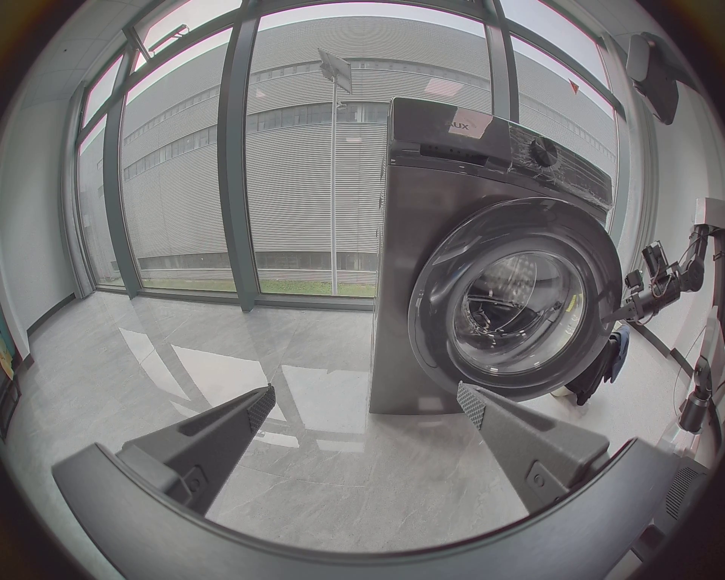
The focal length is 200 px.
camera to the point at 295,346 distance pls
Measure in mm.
917 millimetres

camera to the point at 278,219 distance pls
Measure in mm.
1060 millimetres

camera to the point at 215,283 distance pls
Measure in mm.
1228 millimetres

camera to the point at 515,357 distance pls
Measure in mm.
452 millimetres

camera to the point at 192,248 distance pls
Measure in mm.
1109 millimetres

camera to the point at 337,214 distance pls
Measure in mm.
1042 millimetres

